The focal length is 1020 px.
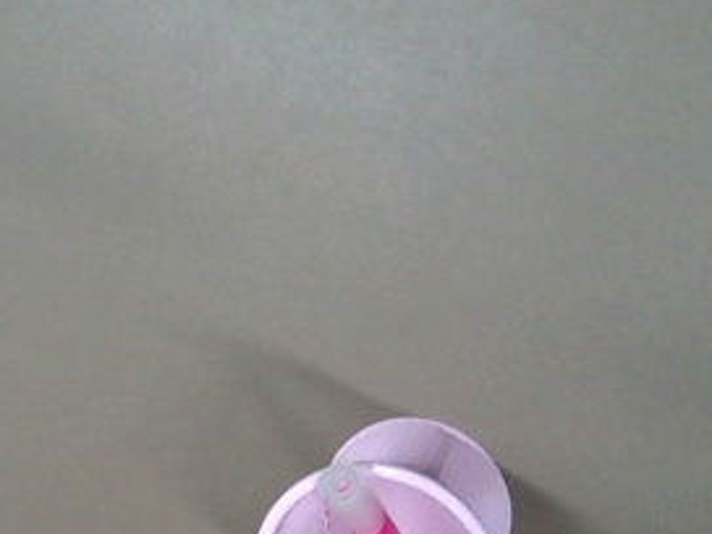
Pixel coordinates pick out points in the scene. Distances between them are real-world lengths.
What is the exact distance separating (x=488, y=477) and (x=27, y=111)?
270 mm

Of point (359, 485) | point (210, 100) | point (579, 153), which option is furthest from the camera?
point (210, 100)

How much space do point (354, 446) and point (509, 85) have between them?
16.1 centimetres

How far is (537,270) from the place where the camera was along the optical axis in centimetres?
43.2

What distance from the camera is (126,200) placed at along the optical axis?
1.530 feet

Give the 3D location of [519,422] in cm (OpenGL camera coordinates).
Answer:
(6.7, -6.5, -43.7)

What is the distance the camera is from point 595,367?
43.0cm

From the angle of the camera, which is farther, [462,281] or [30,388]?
[30,388]

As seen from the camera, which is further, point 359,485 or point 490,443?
point 490,443

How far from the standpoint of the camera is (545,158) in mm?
428

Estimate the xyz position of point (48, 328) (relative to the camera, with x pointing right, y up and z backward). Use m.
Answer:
(-0.150, -0.030, -0.479)

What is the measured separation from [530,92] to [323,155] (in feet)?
0.290

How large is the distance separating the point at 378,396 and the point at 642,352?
109 millimetres

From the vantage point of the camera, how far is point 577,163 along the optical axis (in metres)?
0.426

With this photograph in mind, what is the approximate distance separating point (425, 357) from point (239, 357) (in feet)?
0.274

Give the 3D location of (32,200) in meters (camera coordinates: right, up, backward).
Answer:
(-0.156, 0.033, -0.476)

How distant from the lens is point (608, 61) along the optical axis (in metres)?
0.421

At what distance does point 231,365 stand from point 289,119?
0.113m

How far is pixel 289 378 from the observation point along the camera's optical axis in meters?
0.456

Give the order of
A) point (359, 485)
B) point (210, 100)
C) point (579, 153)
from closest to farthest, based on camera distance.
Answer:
point (359, 485) < point (579, 153) < point (210, 100)

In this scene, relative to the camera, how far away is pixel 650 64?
16.48 inches

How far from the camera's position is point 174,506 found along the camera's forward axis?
0.471 m
